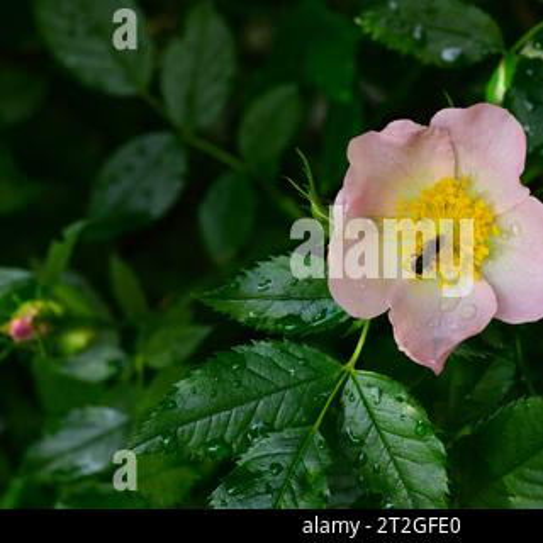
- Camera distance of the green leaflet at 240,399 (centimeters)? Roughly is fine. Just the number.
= 29
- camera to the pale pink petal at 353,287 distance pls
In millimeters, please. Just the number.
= 283
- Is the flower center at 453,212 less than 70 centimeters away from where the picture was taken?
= Yes
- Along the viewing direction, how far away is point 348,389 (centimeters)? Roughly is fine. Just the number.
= 29
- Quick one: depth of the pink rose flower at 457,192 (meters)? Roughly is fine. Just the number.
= 0.30
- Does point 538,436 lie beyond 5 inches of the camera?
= Yes
